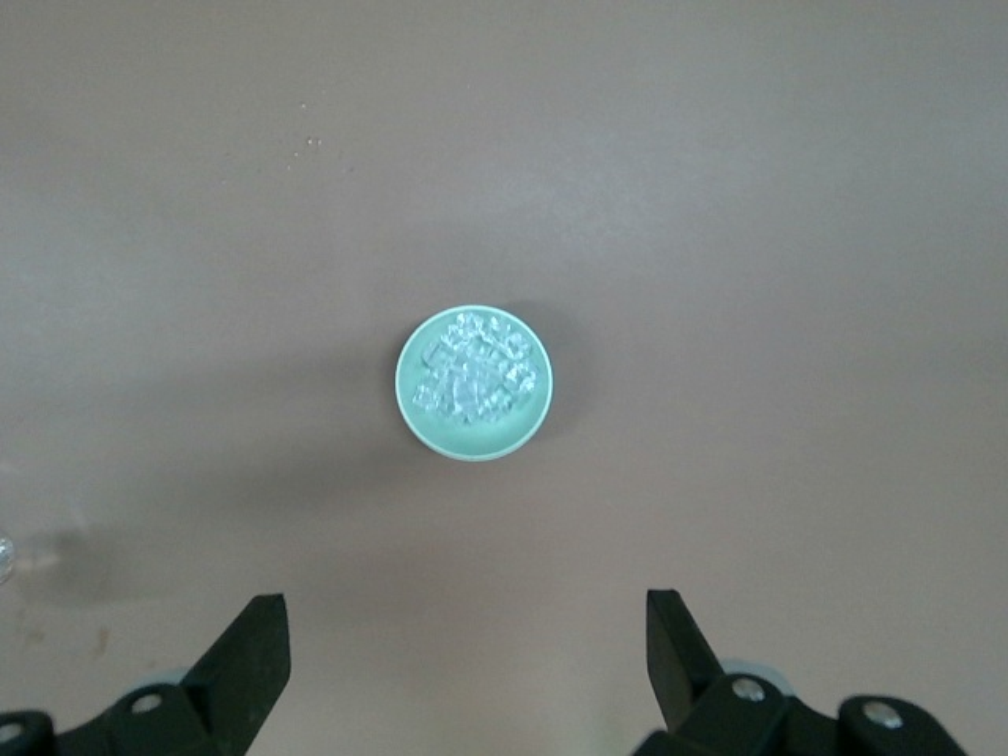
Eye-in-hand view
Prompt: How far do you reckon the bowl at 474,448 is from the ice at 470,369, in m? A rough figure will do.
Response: 0.07

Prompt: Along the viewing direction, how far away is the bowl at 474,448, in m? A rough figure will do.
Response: 0.54

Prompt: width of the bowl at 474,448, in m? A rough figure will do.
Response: 0.14

